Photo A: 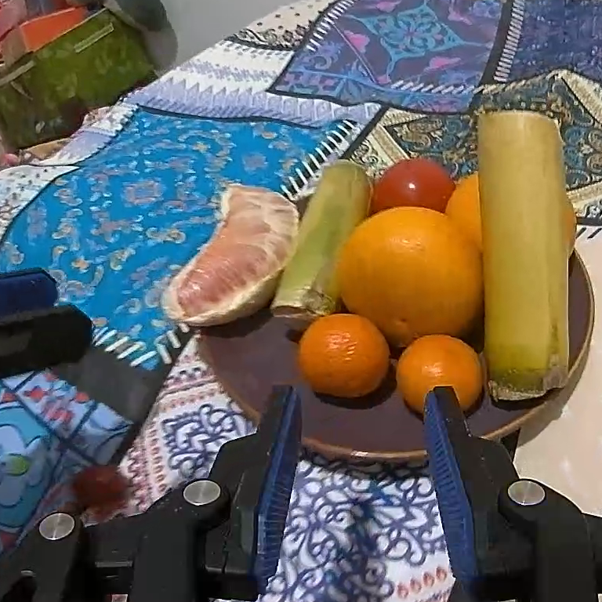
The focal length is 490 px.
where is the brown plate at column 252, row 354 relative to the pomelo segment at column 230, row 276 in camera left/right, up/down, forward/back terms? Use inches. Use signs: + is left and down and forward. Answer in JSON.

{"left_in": -0.5, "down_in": 1.4, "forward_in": -0.2}

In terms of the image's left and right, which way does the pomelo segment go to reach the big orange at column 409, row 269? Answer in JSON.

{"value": "right"}

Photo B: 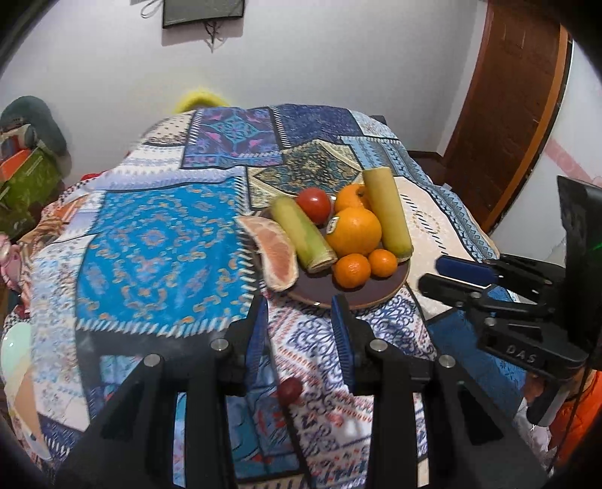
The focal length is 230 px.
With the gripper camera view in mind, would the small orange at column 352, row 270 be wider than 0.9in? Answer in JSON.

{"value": true}

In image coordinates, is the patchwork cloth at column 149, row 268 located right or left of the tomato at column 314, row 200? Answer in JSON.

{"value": "left"}

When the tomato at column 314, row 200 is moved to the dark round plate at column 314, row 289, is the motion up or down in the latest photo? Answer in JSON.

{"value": "down"}

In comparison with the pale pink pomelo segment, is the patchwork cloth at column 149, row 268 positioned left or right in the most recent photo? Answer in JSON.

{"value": "left"}

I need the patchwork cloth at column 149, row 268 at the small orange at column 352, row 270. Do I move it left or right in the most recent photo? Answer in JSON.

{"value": "right"}

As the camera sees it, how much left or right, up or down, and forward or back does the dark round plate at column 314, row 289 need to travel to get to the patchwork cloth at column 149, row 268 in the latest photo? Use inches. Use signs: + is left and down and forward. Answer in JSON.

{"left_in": 7.3, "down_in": -0.7, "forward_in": -0.4}

